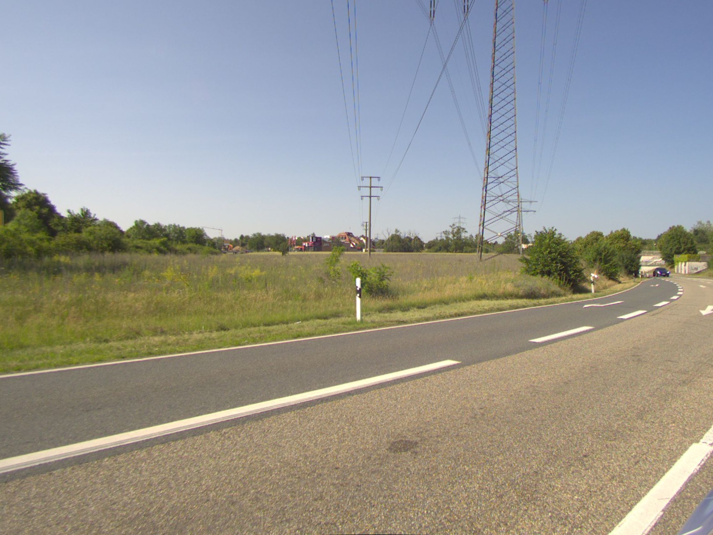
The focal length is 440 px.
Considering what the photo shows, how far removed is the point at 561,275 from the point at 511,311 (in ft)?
53.0

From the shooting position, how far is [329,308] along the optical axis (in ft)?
43.3

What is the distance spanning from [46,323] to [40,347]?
1.51 meters

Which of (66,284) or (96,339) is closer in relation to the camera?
(96,339)

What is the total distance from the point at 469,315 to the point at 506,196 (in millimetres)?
53676

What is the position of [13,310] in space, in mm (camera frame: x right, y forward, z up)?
(-7684, 10324, -937)

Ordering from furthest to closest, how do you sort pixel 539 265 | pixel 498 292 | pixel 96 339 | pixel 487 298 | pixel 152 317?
pixel 539 265 → pixel 498 292 → pixel 487 298 → pixel 152 317 → pixel 96 339

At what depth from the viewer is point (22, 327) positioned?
948 centimetres

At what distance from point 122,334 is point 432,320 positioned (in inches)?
286

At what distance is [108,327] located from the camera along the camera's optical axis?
31.2ft

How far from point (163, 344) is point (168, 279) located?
14693 millimetres

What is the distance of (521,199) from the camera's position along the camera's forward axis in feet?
206

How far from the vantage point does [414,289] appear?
18964 millimetres

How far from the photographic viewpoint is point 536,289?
22.7m

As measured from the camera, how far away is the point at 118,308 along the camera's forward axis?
39.2ft

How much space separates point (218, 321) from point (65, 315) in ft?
11.8

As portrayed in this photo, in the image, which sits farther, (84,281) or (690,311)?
(84,281)

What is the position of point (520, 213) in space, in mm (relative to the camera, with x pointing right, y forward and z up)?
(23248, 61410, 7303)

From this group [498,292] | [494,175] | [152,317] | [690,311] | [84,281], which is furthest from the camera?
[494,175]

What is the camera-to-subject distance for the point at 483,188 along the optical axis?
208ft

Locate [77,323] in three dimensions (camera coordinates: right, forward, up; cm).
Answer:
(-609, 1001, -118)

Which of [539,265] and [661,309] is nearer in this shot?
[661,309]

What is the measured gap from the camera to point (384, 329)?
10.2 m
